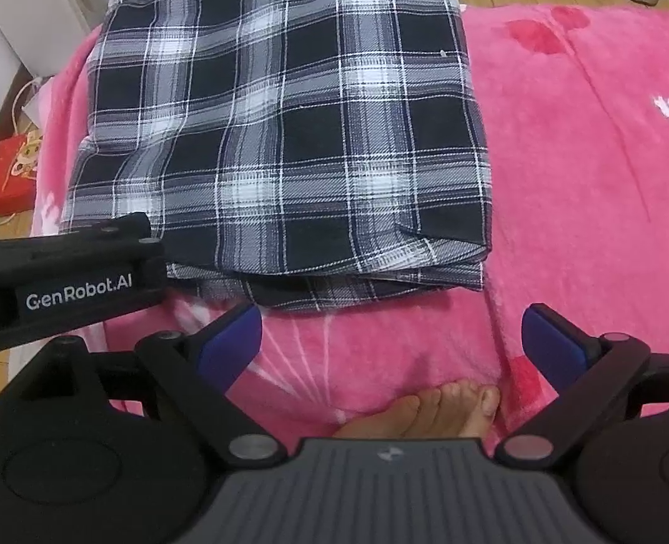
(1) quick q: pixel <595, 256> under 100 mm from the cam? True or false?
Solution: false
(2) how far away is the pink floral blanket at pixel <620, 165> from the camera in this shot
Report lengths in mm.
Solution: I'd estimate 227 mm.
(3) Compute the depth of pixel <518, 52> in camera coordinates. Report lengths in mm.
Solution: It's roughly 284 mm from the lens.
